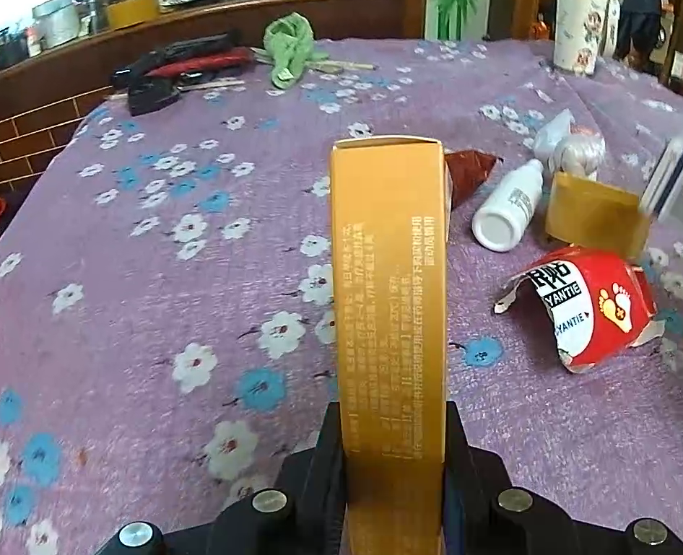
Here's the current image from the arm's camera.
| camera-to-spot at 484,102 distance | 0.447 m |
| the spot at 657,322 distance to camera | 0.190 m |
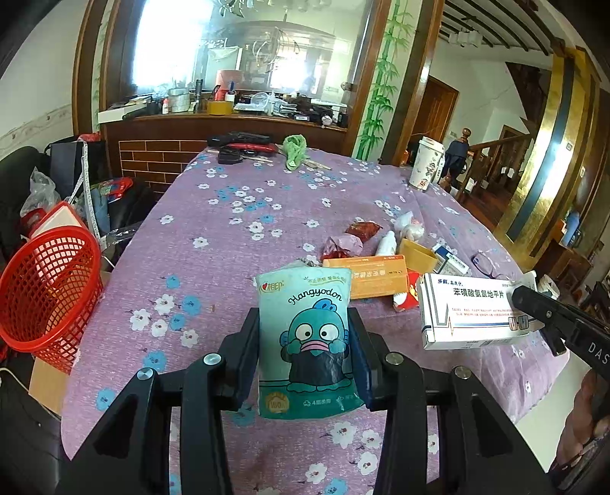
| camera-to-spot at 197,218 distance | 0.357 m |
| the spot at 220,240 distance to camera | 0.326 m |
